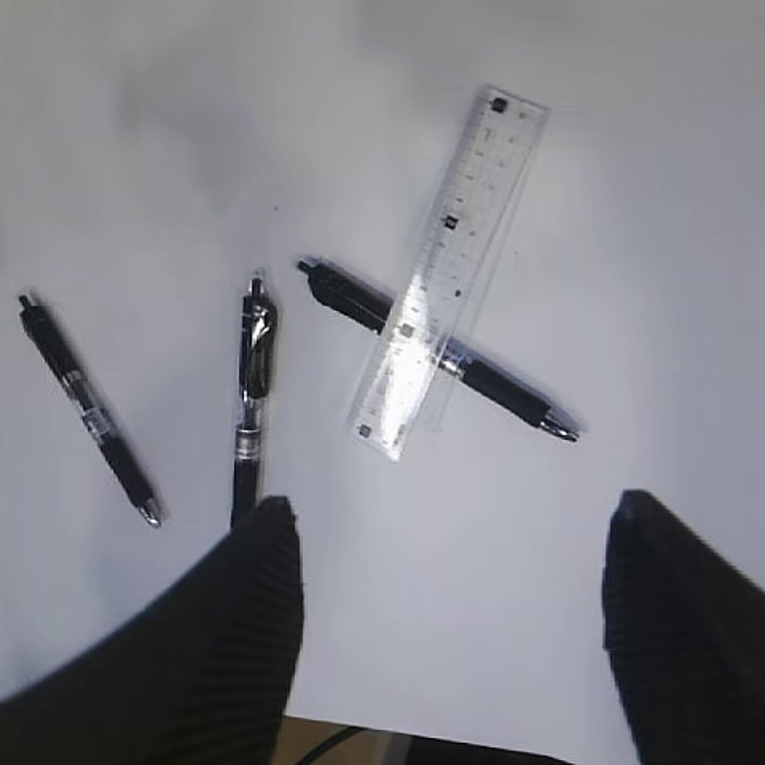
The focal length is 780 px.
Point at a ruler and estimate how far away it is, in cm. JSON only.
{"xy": [499, 142], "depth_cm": 31.4}
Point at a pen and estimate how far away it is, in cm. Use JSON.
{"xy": [39, 322], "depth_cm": 42.9}
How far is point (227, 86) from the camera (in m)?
0.361
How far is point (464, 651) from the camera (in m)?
0.373
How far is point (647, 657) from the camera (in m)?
0.099
